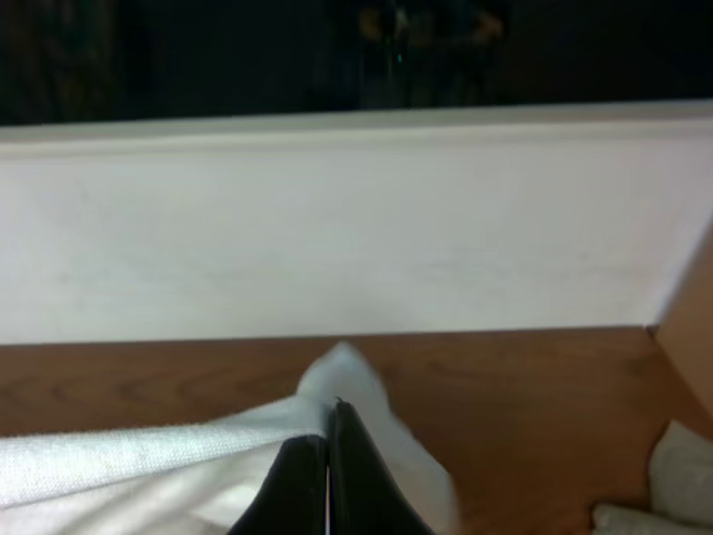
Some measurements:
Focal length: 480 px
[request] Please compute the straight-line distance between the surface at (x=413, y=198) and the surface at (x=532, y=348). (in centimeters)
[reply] Close to 35.2 centimeters.
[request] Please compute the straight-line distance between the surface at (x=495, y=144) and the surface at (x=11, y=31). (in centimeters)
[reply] Close to 64.0 centimeters.
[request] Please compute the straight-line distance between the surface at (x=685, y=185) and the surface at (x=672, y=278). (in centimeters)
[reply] Close to 17.7 centimeters.
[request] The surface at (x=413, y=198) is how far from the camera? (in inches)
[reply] Depth: 27.1 inches.
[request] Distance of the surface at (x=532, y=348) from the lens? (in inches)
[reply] 33.0 inches or so.
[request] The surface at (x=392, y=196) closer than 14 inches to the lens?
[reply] no
